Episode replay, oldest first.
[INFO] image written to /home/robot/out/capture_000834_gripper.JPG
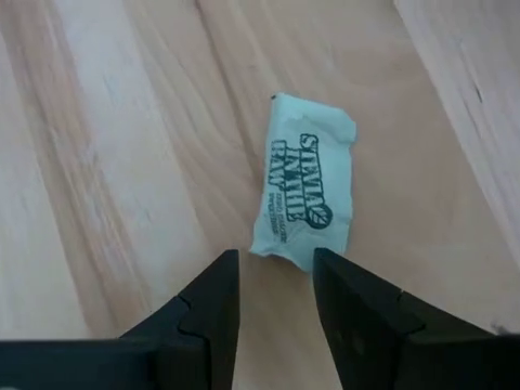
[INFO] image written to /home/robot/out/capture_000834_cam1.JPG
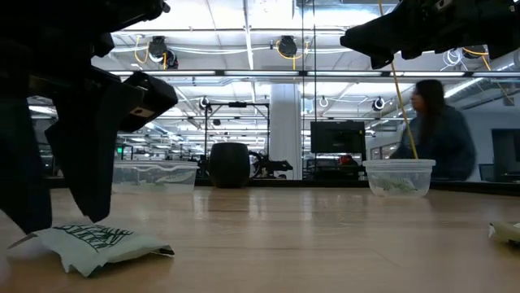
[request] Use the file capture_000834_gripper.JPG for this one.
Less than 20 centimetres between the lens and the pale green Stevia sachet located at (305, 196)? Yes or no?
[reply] Yes.
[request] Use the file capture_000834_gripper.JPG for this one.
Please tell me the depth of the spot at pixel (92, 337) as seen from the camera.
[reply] About 11.2 centimetres.
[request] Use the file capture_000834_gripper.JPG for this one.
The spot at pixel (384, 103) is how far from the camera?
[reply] About 13.0 centimetres.
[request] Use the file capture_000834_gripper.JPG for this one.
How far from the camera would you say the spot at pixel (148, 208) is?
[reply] About 12.0 centimetres.
